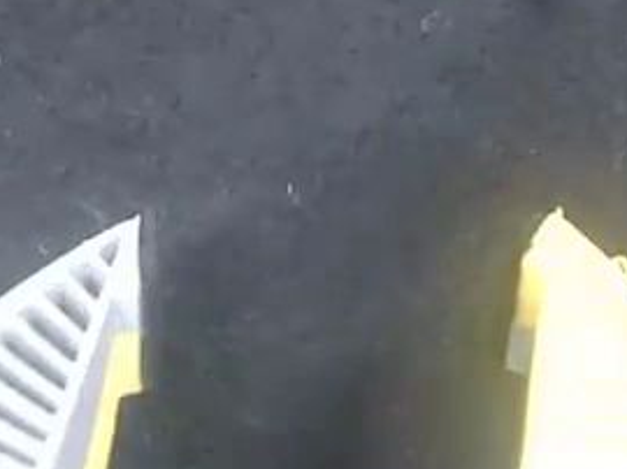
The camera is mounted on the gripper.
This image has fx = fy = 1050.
- The spot at x=528, y=128 further away than the spot at x=49, y=286?
A: Yes B: No
- A
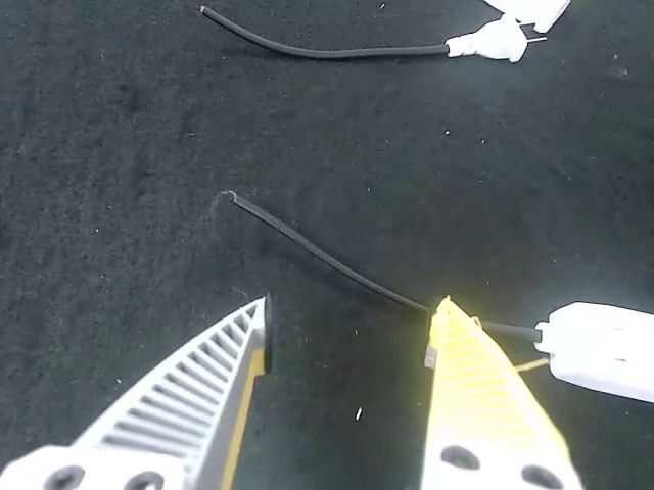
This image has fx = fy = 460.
- The spot at x=388, y=228 further away than the spot at x=130, y=400?
A: Yes B: No
- A
